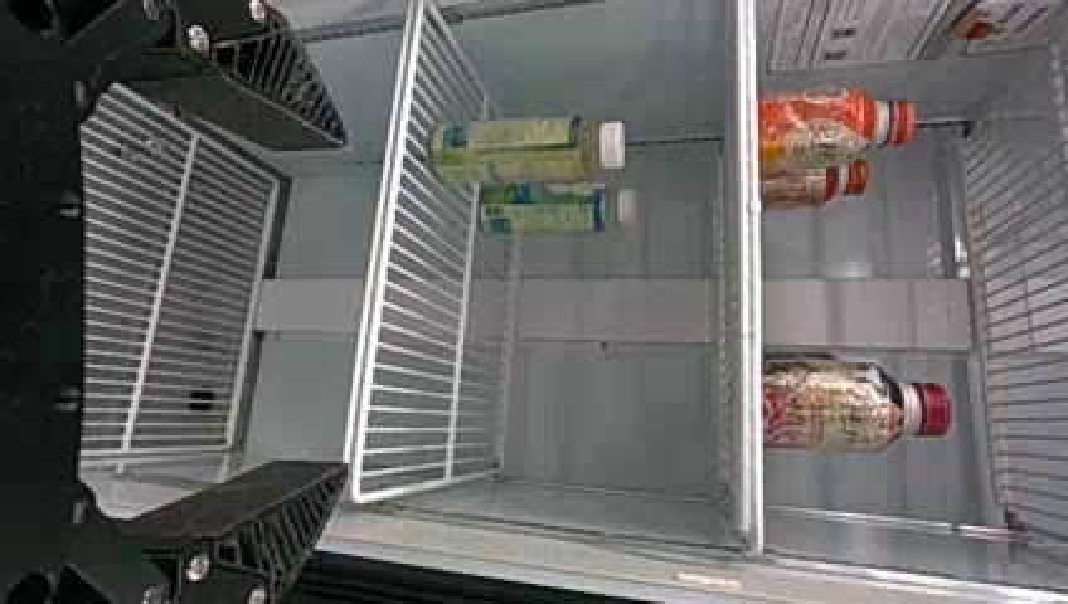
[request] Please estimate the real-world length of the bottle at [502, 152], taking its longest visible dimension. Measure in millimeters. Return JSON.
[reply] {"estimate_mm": 180}
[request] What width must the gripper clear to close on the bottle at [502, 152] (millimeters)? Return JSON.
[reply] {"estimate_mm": 53}
